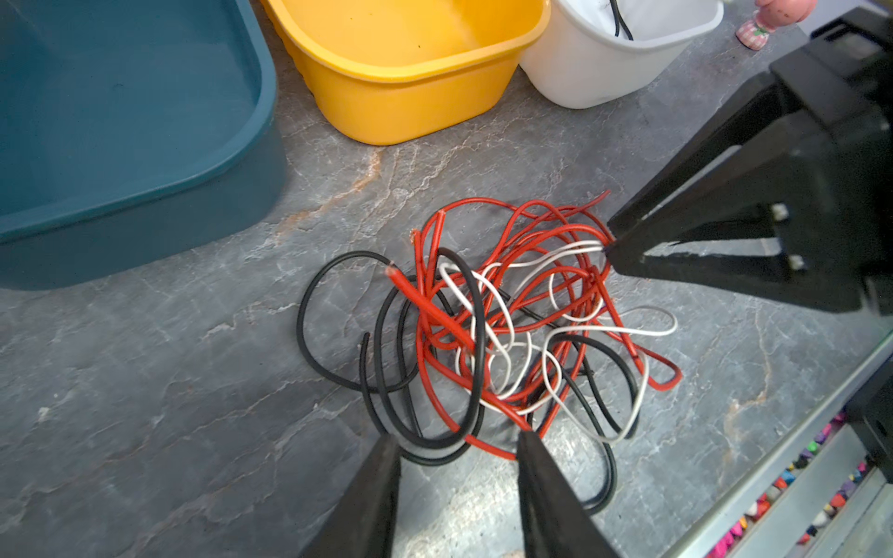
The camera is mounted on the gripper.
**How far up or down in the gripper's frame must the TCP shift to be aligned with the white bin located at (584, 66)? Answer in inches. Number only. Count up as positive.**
4.4

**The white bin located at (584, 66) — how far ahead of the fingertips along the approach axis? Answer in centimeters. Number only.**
19.7

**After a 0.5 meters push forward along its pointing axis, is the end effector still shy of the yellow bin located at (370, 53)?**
no

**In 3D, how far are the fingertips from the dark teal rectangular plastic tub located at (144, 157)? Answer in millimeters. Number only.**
221

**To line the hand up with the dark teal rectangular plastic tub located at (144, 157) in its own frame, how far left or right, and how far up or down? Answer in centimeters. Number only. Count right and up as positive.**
(-17.0, 6.4)

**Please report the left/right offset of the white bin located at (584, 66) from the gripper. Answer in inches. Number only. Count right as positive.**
3.8

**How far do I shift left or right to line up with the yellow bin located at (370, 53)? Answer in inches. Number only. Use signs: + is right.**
-2.3

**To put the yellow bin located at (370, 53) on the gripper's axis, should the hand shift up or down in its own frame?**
up

